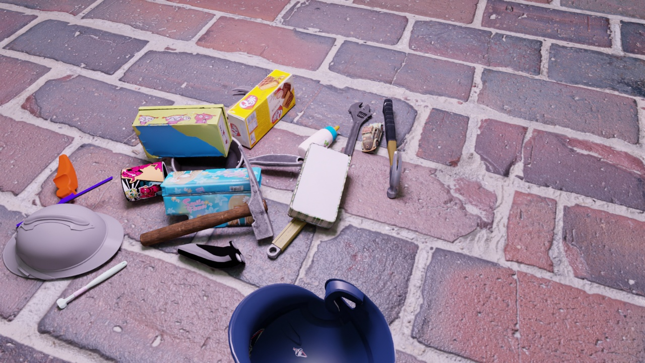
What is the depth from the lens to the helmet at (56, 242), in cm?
102.6
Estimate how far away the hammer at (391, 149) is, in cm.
123.7
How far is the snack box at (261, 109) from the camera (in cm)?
130.6
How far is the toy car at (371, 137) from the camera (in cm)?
127.4
